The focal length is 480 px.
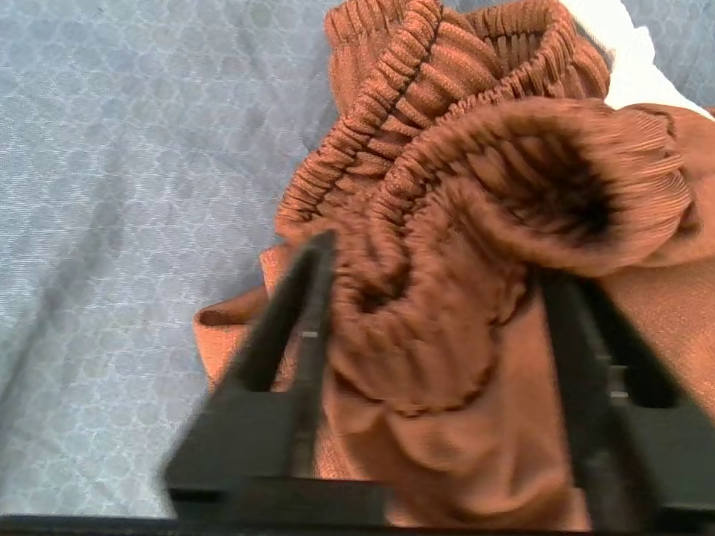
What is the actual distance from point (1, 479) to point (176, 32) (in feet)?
0.45

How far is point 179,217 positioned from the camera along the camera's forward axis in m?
0.14

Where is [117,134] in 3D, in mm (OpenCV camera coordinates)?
(-67, -37, 140)

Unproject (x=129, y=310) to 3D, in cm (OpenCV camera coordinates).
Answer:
(-6.5, 1.2, 14.4)

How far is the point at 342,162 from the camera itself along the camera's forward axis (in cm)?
12.1

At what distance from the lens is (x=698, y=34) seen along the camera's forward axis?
151 millimetres

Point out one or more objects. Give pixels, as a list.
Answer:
- bunched elastic waistband (514,171)

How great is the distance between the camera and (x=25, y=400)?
0.467ft

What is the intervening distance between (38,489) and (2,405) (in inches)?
1.06

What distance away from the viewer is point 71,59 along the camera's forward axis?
0.448 ft

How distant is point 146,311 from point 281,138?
64 mm

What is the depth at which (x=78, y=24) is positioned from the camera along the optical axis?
13.6 centimetres

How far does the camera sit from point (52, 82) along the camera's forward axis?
13.6 centimetres

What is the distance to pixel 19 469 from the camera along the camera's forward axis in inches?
5.68

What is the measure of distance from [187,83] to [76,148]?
0.115 feet
